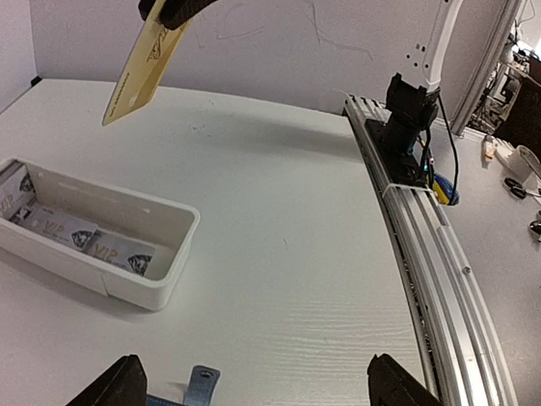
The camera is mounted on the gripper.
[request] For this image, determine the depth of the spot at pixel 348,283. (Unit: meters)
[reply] 0.363 m or so.
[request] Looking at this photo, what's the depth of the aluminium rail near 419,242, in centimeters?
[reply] Roughly 42.7 cm.
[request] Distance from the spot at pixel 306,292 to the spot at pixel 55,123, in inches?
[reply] approx 19.4 in
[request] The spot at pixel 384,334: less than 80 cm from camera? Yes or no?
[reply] Yes
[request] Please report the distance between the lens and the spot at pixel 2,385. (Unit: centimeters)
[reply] I'd say 19.1 cm.
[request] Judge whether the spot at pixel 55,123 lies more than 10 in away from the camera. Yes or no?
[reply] Yes
